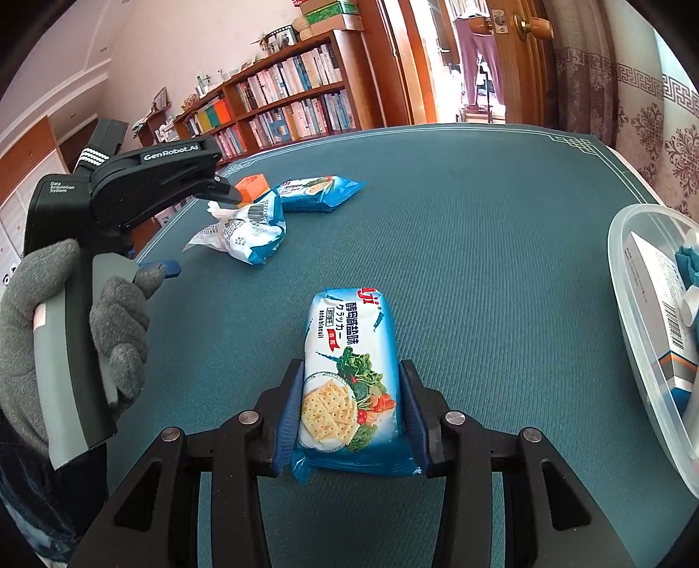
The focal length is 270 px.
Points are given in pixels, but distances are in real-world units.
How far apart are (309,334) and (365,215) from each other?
14.4cm

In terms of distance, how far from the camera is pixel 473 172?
238 mm

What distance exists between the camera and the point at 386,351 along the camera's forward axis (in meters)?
0.11

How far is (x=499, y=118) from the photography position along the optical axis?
2.15 m

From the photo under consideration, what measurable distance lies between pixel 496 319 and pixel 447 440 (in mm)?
86

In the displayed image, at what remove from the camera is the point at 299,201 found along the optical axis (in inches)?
9.73

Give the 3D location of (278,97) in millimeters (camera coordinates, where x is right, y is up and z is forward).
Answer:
(-384, 1070, 1125)

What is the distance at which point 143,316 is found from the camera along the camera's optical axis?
0.388 ft

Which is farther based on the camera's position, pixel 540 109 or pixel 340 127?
pixel 340 127

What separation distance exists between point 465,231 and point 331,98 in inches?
48.82

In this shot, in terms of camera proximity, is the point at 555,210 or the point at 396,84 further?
the point at 396,84

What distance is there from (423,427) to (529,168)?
292 mm

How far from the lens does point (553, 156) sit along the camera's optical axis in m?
0.23

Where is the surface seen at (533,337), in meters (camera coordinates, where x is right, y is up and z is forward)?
(0.097, -0.022, 0.117)

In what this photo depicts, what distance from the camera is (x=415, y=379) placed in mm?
100

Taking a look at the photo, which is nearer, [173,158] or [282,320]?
[173,158]

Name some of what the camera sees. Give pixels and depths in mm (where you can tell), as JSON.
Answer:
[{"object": "clear plastic tub", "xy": [633, 306]}, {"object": "white packet", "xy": [244, 232], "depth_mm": 198}]

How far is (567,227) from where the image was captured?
15.8 centimetres
